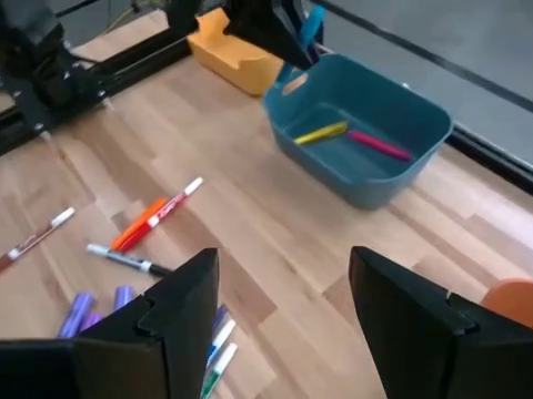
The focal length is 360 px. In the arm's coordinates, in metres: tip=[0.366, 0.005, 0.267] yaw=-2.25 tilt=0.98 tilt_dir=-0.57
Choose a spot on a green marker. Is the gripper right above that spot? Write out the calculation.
Green marker: at (214, 376)
Where the gripper would land: (312, 389)
Offset right in the image ≈ -0.091 m
Offset up in the image ≈ 0.011 m
Image right, in the arm's axes = (cos(yaw), sin(yaw)) = (cos(-2.25), sin(-2.25)) = (-0.628, -0.778)
Image up, in the arm's axes = (-sin(yaw), cos(yaw)) = (0.778, -0.628)
Move = offset right × image right + offset up × image up = -0.091 × (-0.628, -0.778) + 0.011 × (0.778, -0.628) = (0.066, 0.064) m
Target = tip + move = (0.366, 0.005) + (0.066, 0.064) = (0.432, 0.069) m
Length of the move = √(0.066² + 0.064²) = 0.092 m
Lined up (within 0.02 m)? 0.092 ≥ 0.02, so no
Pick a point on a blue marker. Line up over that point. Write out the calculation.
Blue marker: at (223, 334)
Where the gripper would land: (312, 389)
Offset right in the image ≈ -0.084 m
Offset up in the image ≈ 0.050 m
Image right, in the arm's axes = (cos(yaw), sin(yaw)) = (cos(-2.25), sin(-2.25)) = (-0.628, -0.778)
Image up, in the arm's axes = (-sin(yaw), cos(yaw)) = (0.778, -0.628)
Move = offset right × image right + offset up × image up = -0.084 × (-0.628, -0.778) + 0.050 × (0.778, -0.628) = (0.092, 0.034) m
Target = tip + move = (0.366, 0.005) + (0.092, 0.034) = (0.458, 0.039) m
Length of the move = √(0.092² + 0.034²) = 0.098 m
Lined up before the move (within 0.02 m)? 0.098 ≥ 0.02, so no
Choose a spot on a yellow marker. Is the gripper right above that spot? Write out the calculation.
Yellow marker: at (334, 129)
Where the gripper would land: (312, 389)
Offset right in the image ≈ 0.059 m
Offset up in the image ≈ 0.323 m
Image right, in the arm's axes = (cos(yaw), sin(yaw)) = (cos(-2.25), sin(-2.25)) = (-0.628, -0.778)
Image up, in the arm's axes = (-sin(yaw), cos(yaw)) = (0.778, -0.628)
Move = offset right × image right + offset up × image up = 0.059 × (-0.628, -0.778) + 0.323 × (0.778, -0.628) = (0.214, -0.249) m
Target = tip + move = (0.366, 0.005) + (0.214, -0.249) = (0.580, -0.244) m
Length of the move = √(0.214² + (-0.249)²) = 0.328 m
Lined up (within 0.02 m)? 0.328 ≥ 0.02, so no
